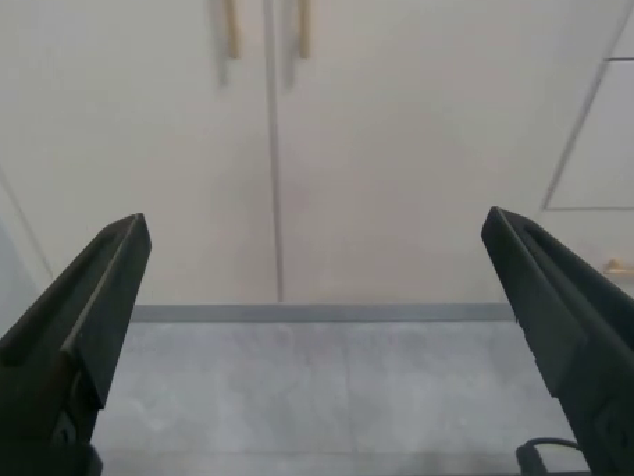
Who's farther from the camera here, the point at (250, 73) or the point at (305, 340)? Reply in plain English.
The point at (305, 340), it's more distant.

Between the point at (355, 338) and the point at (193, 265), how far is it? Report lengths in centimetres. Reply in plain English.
About 35.1 cm, straight-line.

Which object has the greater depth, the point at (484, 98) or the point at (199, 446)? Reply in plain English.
The point at (199, 446) is deeper.

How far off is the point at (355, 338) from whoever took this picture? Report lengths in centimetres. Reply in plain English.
Looks like 89.2 cm.

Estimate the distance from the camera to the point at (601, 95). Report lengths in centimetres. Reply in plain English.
I'd say 59.2 cm.

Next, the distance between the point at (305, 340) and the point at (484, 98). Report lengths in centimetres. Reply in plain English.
53.5 cm

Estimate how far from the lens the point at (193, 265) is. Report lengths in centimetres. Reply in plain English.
Looks like 74.3 cm.

